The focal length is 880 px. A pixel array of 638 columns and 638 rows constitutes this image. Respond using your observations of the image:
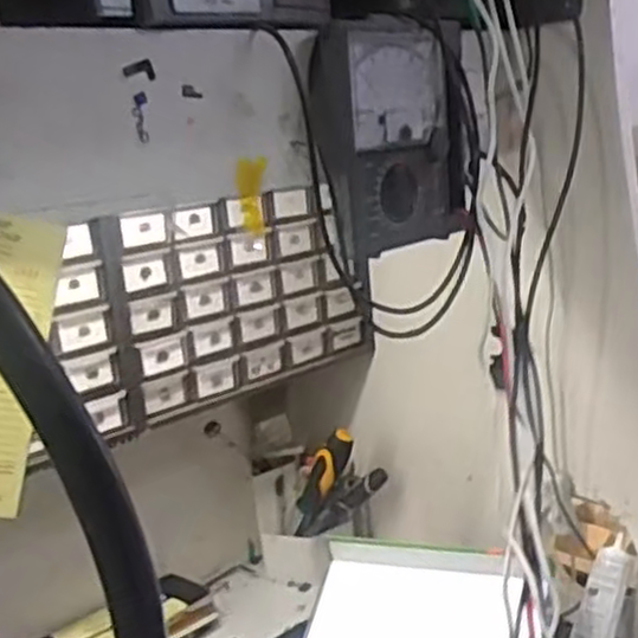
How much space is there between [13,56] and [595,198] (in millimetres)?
443

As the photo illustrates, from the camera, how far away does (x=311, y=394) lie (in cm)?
92.6

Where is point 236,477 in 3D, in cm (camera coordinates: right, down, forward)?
(-8.6, 16.6, 91.6)

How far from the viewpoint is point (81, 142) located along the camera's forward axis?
47.0 centimetres

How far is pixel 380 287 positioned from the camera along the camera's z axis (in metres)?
0.89

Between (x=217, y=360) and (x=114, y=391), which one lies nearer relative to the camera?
(x=114, y=391)

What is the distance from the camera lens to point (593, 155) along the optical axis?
2.238ft

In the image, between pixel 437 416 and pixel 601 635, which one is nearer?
pixel 601 635

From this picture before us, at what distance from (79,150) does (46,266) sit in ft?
0.21

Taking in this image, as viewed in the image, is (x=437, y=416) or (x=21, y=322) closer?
(x=21, y=322)

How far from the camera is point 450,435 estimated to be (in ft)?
2.87

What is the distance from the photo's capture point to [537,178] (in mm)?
703

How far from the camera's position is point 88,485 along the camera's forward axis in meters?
0.28

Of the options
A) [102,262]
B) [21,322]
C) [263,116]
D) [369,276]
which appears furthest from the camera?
[369,276]

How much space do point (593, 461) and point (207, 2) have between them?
477 millimetres

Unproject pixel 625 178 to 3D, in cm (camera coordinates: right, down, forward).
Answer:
(23.4, -10.8, 67.0)

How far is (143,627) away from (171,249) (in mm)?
477

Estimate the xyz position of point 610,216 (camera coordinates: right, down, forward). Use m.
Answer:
(0.228, -0.081, 0.684)

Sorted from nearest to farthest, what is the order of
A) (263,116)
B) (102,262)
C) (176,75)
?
(176,75), (263,116), (102,262)

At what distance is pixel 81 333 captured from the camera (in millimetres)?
670

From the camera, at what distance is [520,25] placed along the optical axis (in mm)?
630

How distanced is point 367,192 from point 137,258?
8.54 inches

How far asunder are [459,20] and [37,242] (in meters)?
0.35
